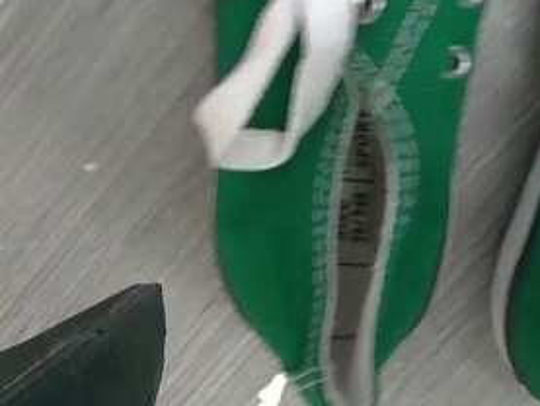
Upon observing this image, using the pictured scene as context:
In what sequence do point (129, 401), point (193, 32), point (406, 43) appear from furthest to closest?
point (193, 32), point (406, 43), point (129, 401)

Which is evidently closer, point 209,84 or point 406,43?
point 406,43

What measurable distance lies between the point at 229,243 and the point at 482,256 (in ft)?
0.265

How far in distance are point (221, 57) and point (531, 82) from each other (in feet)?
0.297

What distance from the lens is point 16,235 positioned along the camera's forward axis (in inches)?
9.86

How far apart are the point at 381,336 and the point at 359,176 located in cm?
3.8

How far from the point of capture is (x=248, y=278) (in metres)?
0.198

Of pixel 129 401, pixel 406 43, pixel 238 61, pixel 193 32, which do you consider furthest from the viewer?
pixel 193 32

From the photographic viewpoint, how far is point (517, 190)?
0.224 m

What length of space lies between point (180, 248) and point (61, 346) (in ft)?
0.424

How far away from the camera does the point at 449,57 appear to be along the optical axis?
17.3cm

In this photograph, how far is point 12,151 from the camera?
0.245m

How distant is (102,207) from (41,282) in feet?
0.104

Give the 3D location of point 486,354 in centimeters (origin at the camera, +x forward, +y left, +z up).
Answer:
(23.6, -6.9, -4.8)

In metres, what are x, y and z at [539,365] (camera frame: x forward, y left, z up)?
(0.192, -0.070, -0.043)

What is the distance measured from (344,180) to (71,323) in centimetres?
7.8

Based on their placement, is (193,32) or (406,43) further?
(193,32)

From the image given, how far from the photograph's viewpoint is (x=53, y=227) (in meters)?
0.248

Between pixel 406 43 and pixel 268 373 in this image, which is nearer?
pixel 406 43

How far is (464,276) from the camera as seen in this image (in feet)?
0.760

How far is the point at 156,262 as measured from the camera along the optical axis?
24.6cm

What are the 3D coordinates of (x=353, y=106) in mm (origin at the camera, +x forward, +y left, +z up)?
(175, -19, 22)

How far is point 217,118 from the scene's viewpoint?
0.187 meters
